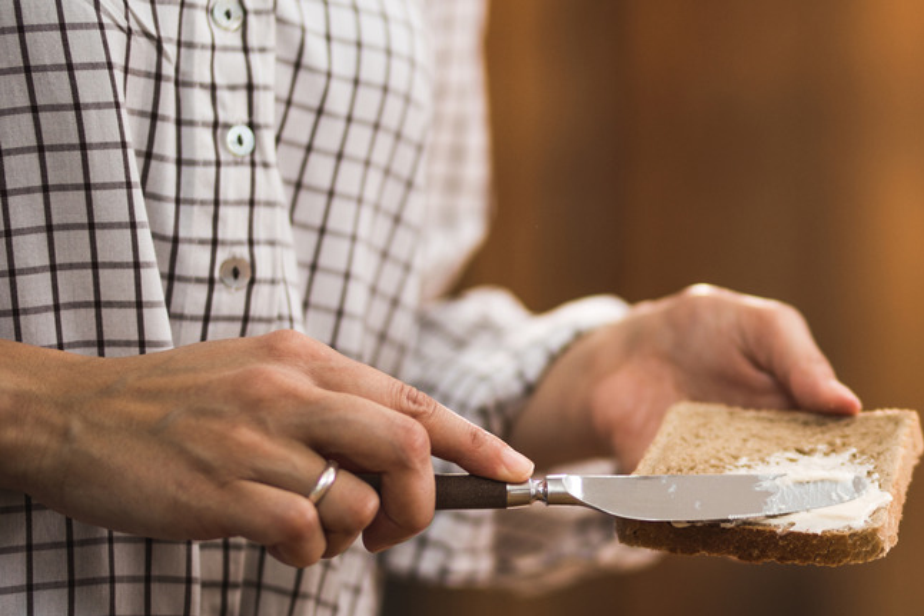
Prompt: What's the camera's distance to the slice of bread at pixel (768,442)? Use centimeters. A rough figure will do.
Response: About 55 centimeters.

